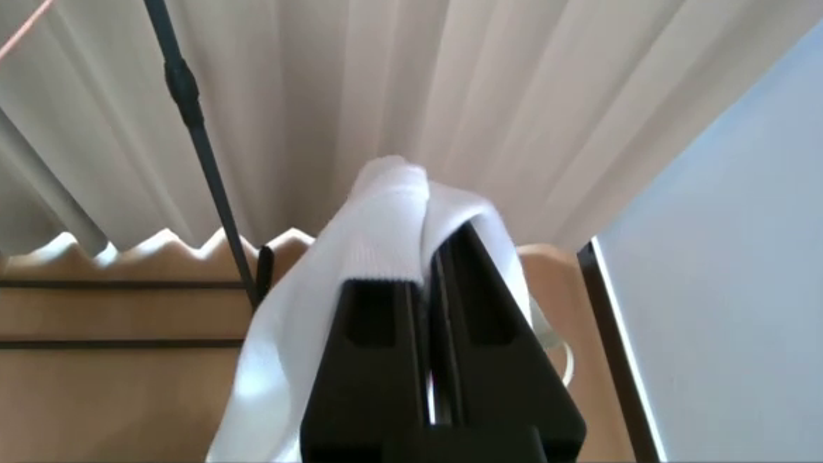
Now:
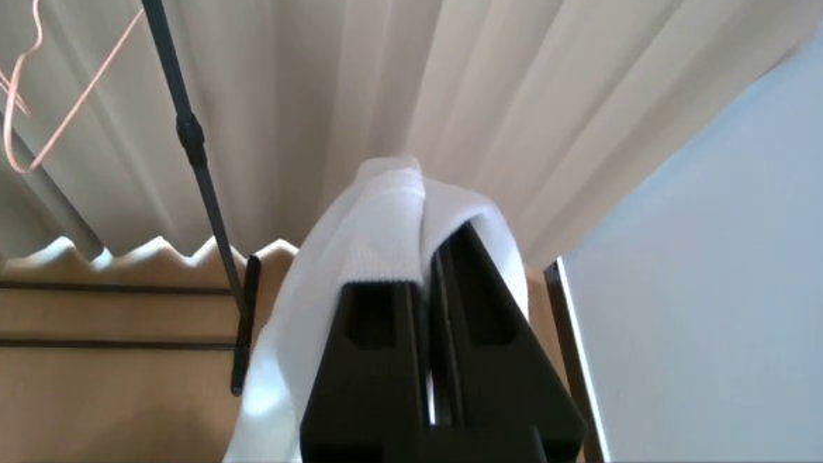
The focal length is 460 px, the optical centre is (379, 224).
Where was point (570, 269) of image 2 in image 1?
[606, 250]
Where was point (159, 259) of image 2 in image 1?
[167, 253]
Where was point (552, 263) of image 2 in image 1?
[585, 245]
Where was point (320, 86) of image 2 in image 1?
[329, 43]
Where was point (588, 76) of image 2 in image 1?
[631, 18]
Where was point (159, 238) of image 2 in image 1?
[166, 231]
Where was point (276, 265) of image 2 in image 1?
[289, 255]
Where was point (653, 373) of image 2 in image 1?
[712, 356]
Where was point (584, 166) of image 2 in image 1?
[623, 130]
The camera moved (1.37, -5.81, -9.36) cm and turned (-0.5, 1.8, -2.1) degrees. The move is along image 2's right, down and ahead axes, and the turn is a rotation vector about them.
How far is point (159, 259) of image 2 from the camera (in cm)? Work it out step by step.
Match in image 1: (167, 253)
Lens distortion: small
With the camera's turn undone = (167, 253) rotated by (0.5, -1.8, 2.1) degrees = (148, 241)
Disparity in y = 241 - 259 = -18 px
Pixels from centre = 241 - 224 = 17 px
Depth = (focal length × move down - pixels from centre × move ahead) / disparity = (460 × (-5.81) - 17 × (-9.36)) / (-18) = (-2672.6 - (-159.12)) / (-18) = -2513.48 / (-18) = 139.6 cm
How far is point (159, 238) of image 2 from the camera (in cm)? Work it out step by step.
Match in image 1: (166, 231)
Lens distortion: small
With the camera's turn undone = (166, 231) rotated by (0.5, -1.8, 2.1) degrees = (148, 219)
Disparity in y = 219 - 238 = -19 px
Pixels from centre = 219 - 224 = -5 px
Depth = (focal length × move down - pixels from centre × move ahead) / disparity = (460 × (-5.81) - (-5) × (-9.36)) / (-19) = (-2672.6 - 46.8) / (-19) = -2719.4 / (-19) = 143.1 cm
